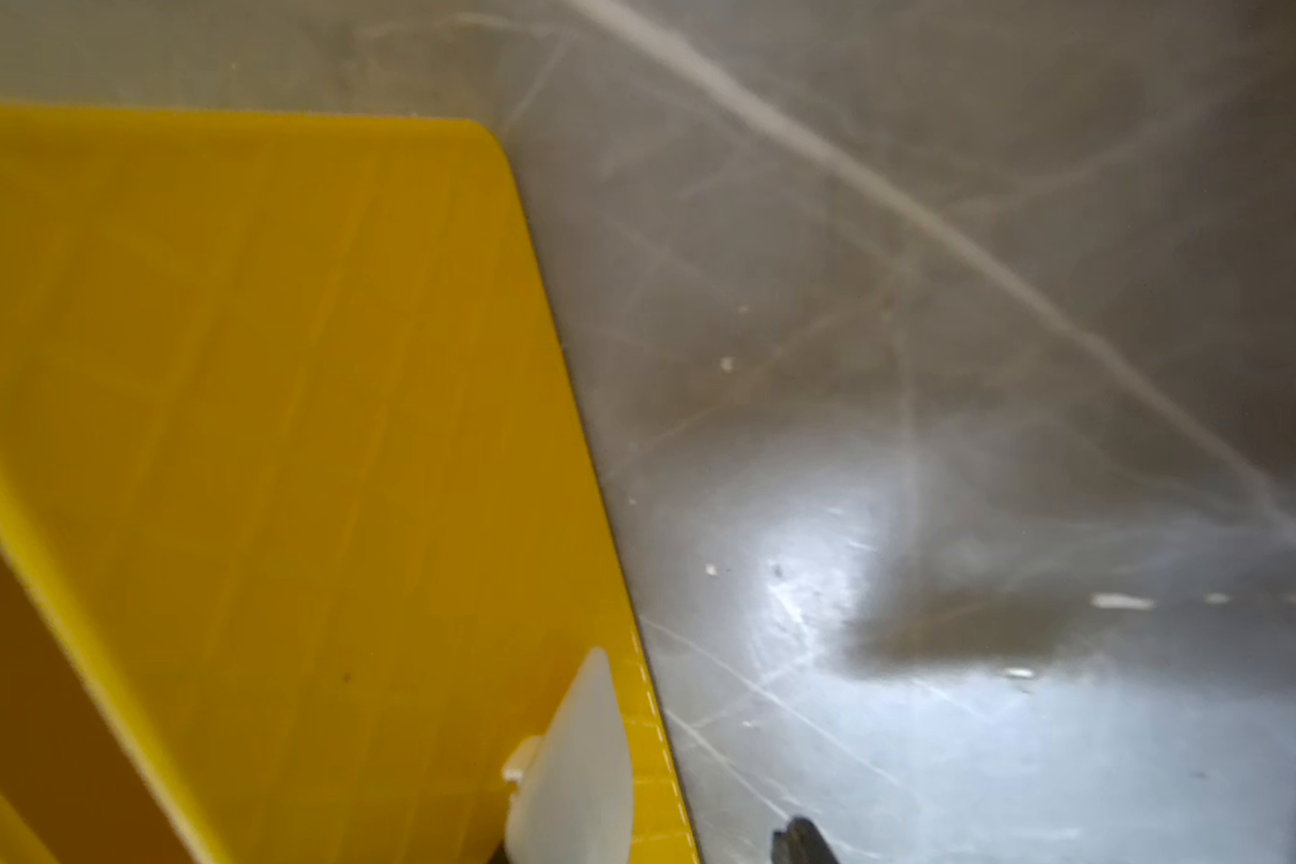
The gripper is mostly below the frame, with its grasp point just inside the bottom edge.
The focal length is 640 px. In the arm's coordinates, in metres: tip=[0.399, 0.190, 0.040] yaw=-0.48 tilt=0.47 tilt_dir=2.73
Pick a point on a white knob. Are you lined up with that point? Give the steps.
White knob: at (572, 802)
Spot straight below the gripper: (725, 700)
Error right in the image ≈ -0.012 m
Error up in the image ≈ 0.005 m (as if seen from straight overhead; perspective puts the point's pixel below the landing spot)
Image right, in the arm's axes = (cos(yaw), sin(yaw)) = (cos(-0.48), sin(-0.48)) = (0.887, -0.462)
Image up, in the arm's axes = (-sin(yaw), cos(yaw)) = (0.462, 0.887)
Move = error right · image right + error up · image up = -0.012 · (0.887, -0.462) + 0.005 · (0.462, 0.887) = (-0.008, 0.010) m
Target = tip + move = (0.399, 0.190) + (-0.008, 0.010) = (0.391, 0.200) m
Length of the move = √((-0.008)² + 0.010²) = 0.013 m
Lined up (within 0.02 m)? 0.013 < 0.02, so yes
